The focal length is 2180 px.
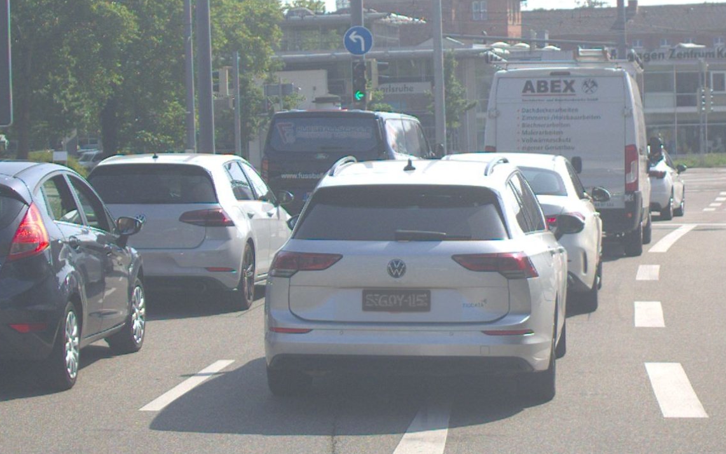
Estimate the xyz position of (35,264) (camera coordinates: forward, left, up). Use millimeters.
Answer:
(13183, 1989, -226)

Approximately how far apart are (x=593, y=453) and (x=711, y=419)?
1.60 metres

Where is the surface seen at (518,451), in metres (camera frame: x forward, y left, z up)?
(11.12, -0.79, -1.14)

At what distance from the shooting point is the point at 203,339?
1721cm

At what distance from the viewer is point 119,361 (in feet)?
51.2

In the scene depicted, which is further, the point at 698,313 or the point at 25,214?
the point at 698,313

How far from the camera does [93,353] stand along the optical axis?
541 inches

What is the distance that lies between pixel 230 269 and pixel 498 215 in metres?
7.48

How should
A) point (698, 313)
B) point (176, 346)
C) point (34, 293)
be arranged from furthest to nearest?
point (698, 313), point (176, 346), point (34, 293)

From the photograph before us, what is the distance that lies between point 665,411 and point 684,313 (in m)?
7.17

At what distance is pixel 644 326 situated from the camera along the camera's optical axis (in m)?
18.4

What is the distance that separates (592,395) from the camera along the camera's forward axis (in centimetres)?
1367

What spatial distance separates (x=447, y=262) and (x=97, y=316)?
9.32ft

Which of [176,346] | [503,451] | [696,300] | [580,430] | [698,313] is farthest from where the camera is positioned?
[696,300]

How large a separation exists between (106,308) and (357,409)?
2152 millimetres

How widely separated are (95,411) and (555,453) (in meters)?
2.95

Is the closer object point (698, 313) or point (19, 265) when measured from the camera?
point (19, 265)

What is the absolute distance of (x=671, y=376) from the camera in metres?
14.7

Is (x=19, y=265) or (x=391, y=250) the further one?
(x=19, y=265)

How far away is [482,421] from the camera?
12.3m

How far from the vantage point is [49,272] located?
520 inches

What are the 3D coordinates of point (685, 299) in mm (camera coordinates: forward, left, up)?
(21231, -3130, -695)

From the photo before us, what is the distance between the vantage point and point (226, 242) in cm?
1947
